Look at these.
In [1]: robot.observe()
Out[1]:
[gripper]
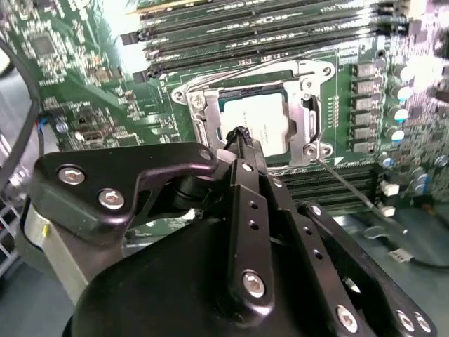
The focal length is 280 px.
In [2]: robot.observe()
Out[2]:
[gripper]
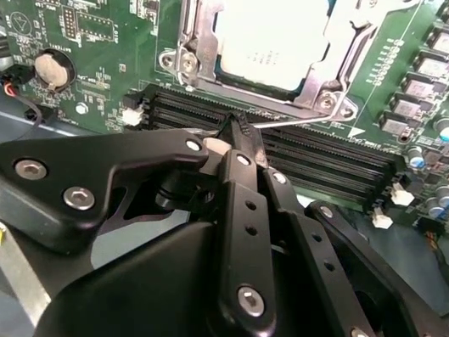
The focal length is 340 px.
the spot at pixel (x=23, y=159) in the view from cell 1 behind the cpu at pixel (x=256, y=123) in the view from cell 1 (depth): 4.5 cm.
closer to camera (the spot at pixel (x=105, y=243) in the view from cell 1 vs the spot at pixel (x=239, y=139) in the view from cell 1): The spot at pixel (x=105, y=243) in the view from cell 1.
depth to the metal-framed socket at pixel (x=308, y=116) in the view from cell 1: 17.2 cm.
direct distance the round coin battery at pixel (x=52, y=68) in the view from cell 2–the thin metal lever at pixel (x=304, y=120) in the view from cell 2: 14.2 cm.
